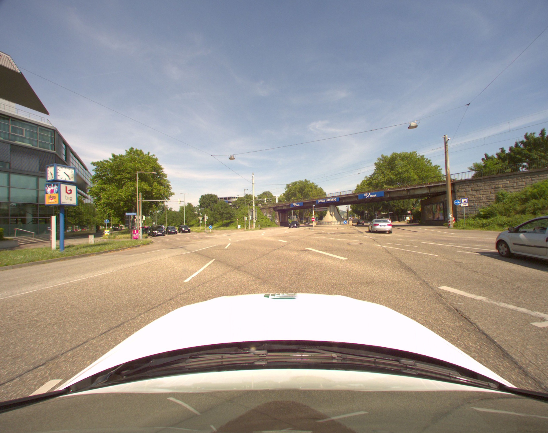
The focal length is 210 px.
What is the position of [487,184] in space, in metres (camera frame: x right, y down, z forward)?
(26.46, -3.90, 25.88)

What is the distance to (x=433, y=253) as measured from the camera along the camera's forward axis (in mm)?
7610

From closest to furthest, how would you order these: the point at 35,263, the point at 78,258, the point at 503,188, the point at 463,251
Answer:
the point at 463,251 < the point at 35,263 < the point at 78,258 < the point at 503,188

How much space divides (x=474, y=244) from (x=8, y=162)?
48330 mm

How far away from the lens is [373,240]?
11.7 metres

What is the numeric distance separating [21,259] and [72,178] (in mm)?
5567

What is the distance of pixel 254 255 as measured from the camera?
8.26 m

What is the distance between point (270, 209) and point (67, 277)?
59.4 meters

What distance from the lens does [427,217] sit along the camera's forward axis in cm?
3685

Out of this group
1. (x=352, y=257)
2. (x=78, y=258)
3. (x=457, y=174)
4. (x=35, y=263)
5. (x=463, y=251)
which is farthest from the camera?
(x=457, y=174)

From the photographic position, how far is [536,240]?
19.2 ft

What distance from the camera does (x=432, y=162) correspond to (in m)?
69.5

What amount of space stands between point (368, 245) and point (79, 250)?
16678mm

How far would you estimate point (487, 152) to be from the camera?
40.6 metres

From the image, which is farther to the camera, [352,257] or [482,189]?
[482,189]

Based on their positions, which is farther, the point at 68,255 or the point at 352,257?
the point at 68,255

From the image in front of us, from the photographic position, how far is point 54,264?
9.42m

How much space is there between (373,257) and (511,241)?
4.56 metres

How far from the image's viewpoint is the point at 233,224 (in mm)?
62517

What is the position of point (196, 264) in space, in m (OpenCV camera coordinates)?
(-2.74, 1.63, 6.91)

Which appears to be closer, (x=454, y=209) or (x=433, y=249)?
(x=433, y=249)

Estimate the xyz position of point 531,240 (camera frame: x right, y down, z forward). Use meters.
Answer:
(7.43, 0.72, 6.00)

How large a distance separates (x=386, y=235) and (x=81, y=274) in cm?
1788
